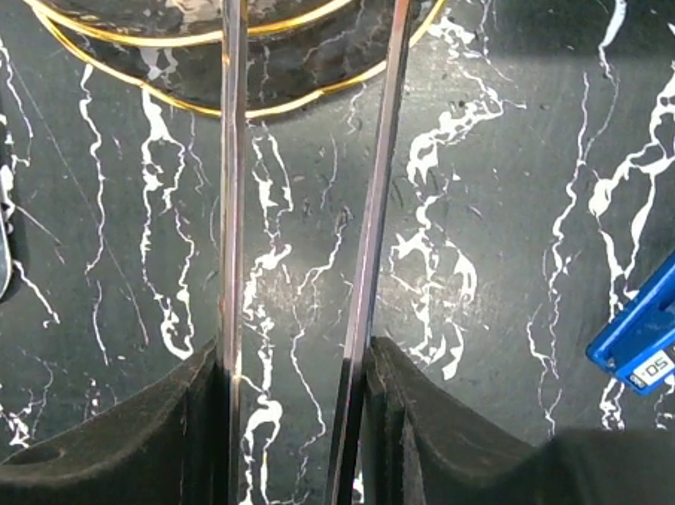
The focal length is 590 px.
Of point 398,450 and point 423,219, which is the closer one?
point 398,450

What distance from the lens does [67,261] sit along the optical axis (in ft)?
1.131

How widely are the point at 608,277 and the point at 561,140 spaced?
88 millimetres

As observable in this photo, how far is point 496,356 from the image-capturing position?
0.361m

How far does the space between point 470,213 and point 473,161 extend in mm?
30

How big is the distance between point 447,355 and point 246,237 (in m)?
0.142

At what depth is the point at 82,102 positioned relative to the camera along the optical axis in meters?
0.326

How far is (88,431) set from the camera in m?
0.082

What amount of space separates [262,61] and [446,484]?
0.295 meters

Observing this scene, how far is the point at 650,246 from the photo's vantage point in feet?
1.140

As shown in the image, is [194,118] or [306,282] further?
[306,282]

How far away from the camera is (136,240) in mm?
343

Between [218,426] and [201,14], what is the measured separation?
0.465 ft

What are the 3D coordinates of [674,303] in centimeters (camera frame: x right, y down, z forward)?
(19.2, 2.9, 33.3)

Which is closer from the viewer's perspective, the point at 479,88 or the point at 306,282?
the point at 479,88

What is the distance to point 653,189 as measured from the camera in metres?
0.340

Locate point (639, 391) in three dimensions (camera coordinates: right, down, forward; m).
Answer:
(0.172, 0.079, 0.331)

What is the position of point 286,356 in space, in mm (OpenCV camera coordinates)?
(-31, 64, 359)

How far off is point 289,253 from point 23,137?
6.46 inches

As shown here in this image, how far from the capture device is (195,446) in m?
0.095

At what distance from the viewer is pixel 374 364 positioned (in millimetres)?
119
